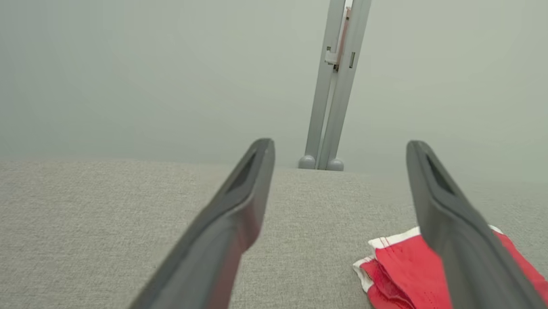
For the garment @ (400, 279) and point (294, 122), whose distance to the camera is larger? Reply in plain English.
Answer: point (294, 122)
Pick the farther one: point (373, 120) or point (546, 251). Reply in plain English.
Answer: Point (373, 120), it's more distant.
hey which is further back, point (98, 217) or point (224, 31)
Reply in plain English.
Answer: Point (224, 31) is further away.
